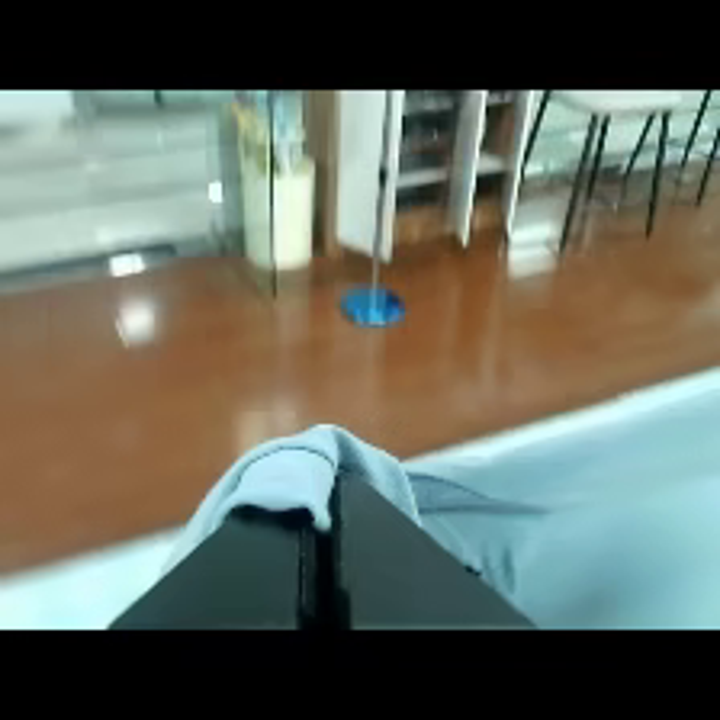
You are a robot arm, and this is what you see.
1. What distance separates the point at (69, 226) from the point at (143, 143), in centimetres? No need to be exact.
36 cm
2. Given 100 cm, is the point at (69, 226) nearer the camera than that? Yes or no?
no
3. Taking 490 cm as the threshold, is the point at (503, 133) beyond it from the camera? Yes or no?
no
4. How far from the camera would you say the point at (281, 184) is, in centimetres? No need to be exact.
244 cm
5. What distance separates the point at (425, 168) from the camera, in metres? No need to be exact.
2.69 m
